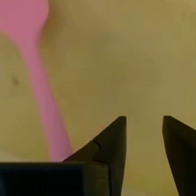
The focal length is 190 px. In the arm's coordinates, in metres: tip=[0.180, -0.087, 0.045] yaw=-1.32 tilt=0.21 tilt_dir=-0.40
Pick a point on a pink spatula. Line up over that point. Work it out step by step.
Pink spatula: pixel (33, 61)
Where the gripper would land: (129, 100)
Gap right in the picture: about -0.073 m
Gap up in the picture: about 0.033 m
Picture right, in the arm's axes = (cos(yaw), sin(yaw)) = (cos(-1.32), sin(-1.32)) = (0.248, -0.969)
Picture up, in the arm's axes = (-sin(yaw), cos(yaw)) = (0.969, 0.248)
Move = gap right * picture right + gap up * picture up = -0.073 * (0.248, -0.969) + 0.033 * (0.969, 0.248) = (0.014, 0.079) m
Goal = tip + move = (0.180, -0.087) + (0.014, 0.079) = (0.194, -0.008) m
Length of the move = sqrt(0.014^2 + 0.079^2) = 0.080 m
Lined up before the move (within 0.02 m)? 0.080 >= 0.02, so no
